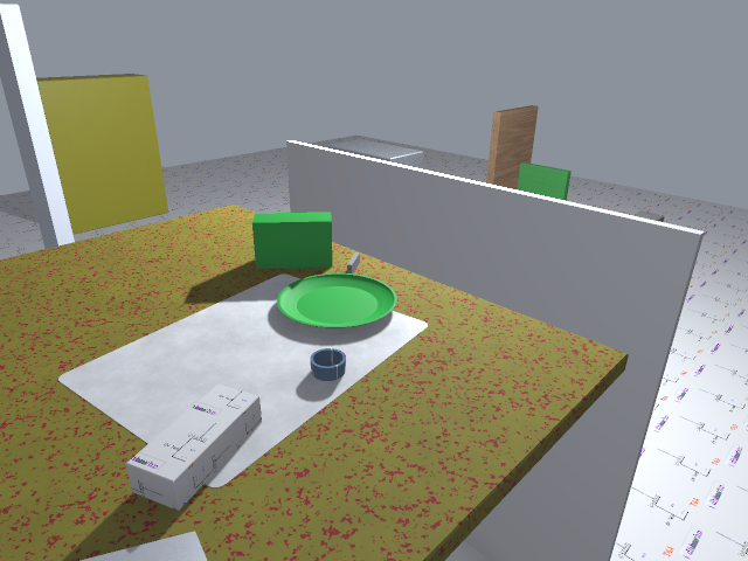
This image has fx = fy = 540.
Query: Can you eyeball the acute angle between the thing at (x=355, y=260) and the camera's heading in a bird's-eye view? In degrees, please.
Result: 12°
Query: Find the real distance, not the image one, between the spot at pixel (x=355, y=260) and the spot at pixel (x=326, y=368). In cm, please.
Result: 36 centimetres
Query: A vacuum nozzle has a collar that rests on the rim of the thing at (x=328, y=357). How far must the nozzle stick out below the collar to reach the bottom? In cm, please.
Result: 2 centimetres
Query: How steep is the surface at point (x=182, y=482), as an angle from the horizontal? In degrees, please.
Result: 89°
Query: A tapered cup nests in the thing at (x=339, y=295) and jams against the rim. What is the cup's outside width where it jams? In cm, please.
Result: 18 centimetres
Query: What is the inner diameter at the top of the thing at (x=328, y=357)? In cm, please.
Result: 4 centimetres
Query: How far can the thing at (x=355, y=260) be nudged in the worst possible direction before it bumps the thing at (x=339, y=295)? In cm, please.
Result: 3 centimetres
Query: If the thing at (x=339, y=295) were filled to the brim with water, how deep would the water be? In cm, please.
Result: 1 centimetre
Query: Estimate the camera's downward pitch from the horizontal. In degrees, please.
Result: 25°
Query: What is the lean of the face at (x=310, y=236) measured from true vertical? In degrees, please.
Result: 0°
